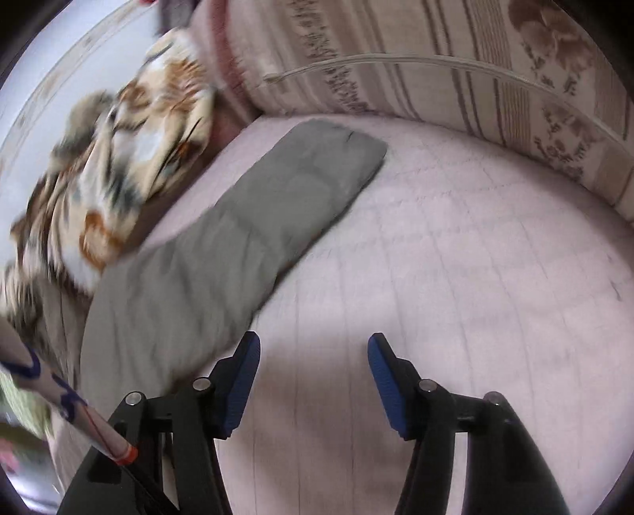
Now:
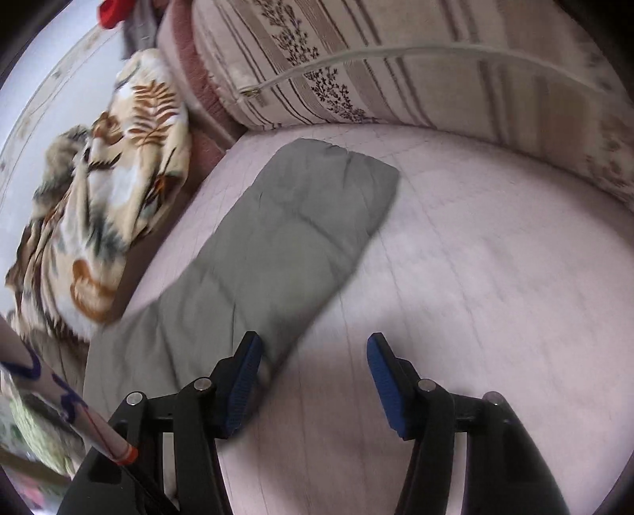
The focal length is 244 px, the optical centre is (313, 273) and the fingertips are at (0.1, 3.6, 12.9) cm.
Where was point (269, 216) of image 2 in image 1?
[283, 170]
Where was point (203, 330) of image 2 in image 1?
[218, 250]
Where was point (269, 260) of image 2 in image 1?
[281, 197]
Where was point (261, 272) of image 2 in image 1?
[275, 207]
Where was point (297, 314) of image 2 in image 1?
[304, 230]
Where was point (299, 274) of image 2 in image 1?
[305, 205]
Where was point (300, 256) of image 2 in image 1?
[307, 194]
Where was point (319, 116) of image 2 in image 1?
[329, 106]
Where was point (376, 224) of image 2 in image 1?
[367, 181]
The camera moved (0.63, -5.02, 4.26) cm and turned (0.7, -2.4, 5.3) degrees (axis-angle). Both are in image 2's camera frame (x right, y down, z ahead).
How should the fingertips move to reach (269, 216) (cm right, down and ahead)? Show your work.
In image 1: (283, 170)
Lens distortion: too large to triangulate
Estimated depth ≈ 17.1 cm
Right of the camera ≈ -3.2 cm
Down from the camera ≈ -4.1 cm
Offset = (right, down, depth) - fingertips = (-3.2, -4.1, 17.1) - (0.1, 3.6, 12.9) = (-3.3, -7.7, 4.2) cm
Would the fingertips close on that exact spot? no
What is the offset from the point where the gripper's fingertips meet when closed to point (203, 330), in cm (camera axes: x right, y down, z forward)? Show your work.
In image 1: (218, 250)
Lens distortion: too large to triangulate
Estimated depth ≈ 15.5 cm
Right of the camera ≈ -7.7 cm
Down from the camera ≈ 4.0 cm
Offset = (right, down, depth) - fingertips = (-7.7, 4.0, 15.5) - (0.1, 3.6, 12.9) = (-7.8, 0.4, 2.6) cm
Would the fingertips close on that exact spot? no
